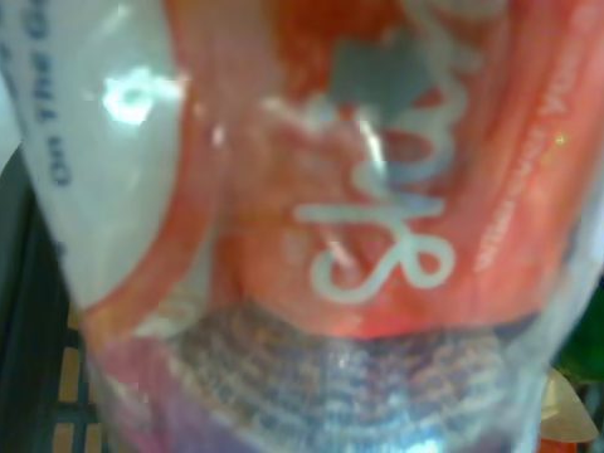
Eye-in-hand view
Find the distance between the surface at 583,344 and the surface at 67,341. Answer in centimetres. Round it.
Best guess: 35 cm.

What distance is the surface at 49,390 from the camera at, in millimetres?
Close to 199 mm.

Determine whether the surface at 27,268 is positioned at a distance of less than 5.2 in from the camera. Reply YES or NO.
NO.

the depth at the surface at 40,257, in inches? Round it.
The camera is 8 in from the surface at 40,257.

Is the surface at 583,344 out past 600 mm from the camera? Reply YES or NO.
NO.

